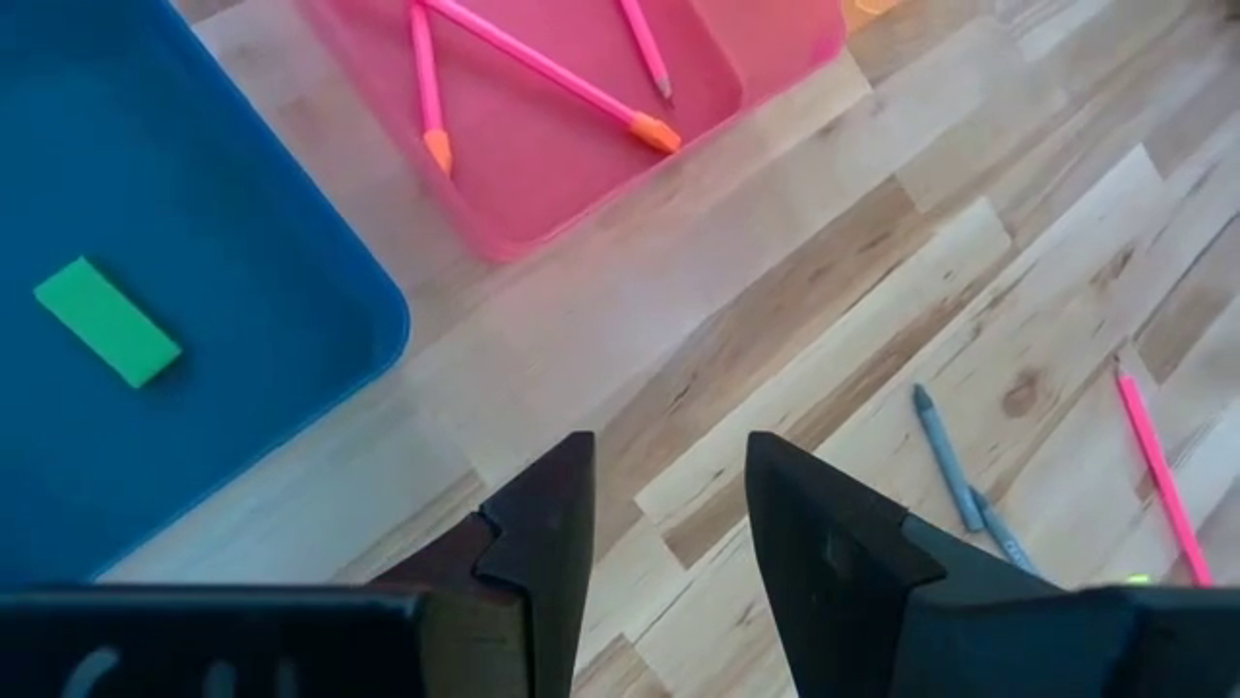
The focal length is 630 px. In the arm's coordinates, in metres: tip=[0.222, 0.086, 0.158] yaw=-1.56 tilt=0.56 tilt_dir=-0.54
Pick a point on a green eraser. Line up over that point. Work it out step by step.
Green eraser: at (107, 322)
Spot straight below the gripper: (525, 444)
Gap right in the image ~ -0.154 m
Gap up in the image ~ 0.045 m
Image right, in the arm's axes = (cos(yaw), sin(yaw)) = (cos(-1.56), sin(-1.56)) = (0.011, -1.000)
Image up, in the arm's axes = (-sin(yaw), cos(yaw)) = (1.000, 0.011)
Move = gap right * image right + gap up * image up = -0.154 * (0.011, -1.000) + 0.045 * (1.000, 0.011) = (0.043, 0.154) m
New position = tip + move = (0.222, 0.086) + (0.043, 0.154) = (0.265, 0.240) m
Distance to move = sqrt(0.043**2 + 0.154**2) = 0.160 m
Lined up already (within 0.02 m)? 0.160 >= 0.02, so no
